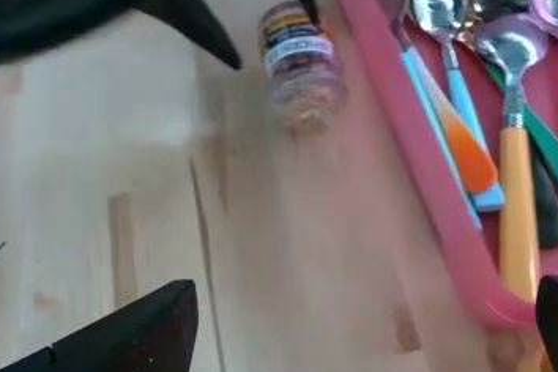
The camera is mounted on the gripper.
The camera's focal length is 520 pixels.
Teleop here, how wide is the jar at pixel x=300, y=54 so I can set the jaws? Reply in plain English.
That'd be about 35 mm.
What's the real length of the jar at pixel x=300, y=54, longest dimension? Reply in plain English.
Roughly 64 mm.
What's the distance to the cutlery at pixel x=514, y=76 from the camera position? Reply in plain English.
Roughly 271 mm.
